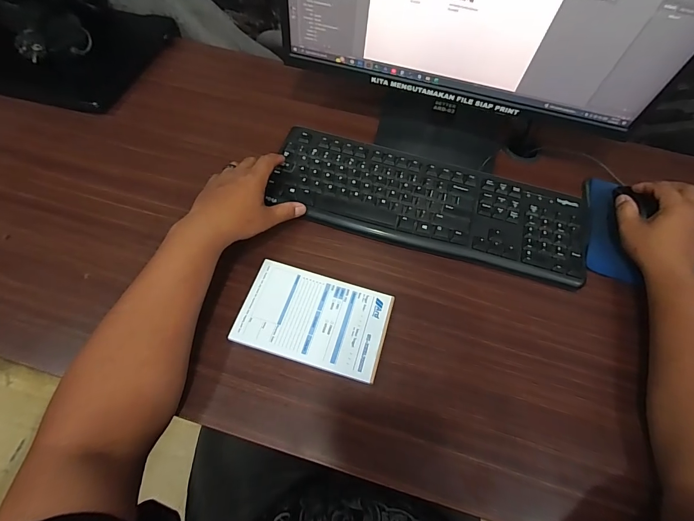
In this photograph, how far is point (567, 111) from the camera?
476 mm

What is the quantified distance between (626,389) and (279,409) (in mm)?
386

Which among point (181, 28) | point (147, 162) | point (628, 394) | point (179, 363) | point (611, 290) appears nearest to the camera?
point (179, 363)

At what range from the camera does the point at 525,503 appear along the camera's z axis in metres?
0.337

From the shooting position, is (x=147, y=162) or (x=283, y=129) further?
(x=283, y=129)

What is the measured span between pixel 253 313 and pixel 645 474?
0.440m

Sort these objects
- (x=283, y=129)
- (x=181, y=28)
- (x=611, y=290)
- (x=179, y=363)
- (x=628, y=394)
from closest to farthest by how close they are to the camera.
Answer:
1. (x=179, y=363)
2. (x=628, y=394)
3. (x=611, y=290)
4. (x=283, y=129)
5. (x=181, y=28)

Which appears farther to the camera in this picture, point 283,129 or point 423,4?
point 283,129

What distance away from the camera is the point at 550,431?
1.197 feet

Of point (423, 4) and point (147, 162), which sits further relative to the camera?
point (147, 162)

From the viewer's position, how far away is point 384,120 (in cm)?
57.6

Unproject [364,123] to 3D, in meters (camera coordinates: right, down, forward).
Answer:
(0.030, -0.233, 0.596)

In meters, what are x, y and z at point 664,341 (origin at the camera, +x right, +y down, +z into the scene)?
(0.348, 0.089, 0.383)

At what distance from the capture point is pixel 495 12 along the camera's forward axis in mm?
409

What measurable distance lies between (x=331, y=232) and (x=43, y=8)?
24.86 inches

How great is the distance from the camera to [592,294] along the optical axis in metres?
0.446

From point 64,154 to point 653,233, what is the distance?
0.804 m

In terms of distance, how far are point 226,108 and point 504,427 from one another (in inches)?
23.66

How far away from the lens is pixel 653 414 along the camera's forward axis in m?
0.357

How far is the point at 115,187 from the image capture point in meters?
0.486

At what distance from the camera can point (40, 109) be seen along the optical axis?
557 millimetres

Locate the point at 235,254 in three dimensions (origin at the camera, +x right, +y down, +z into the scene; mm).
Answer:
(-141, -8, 442)

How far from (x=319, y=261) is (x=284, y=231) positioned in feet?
0.219
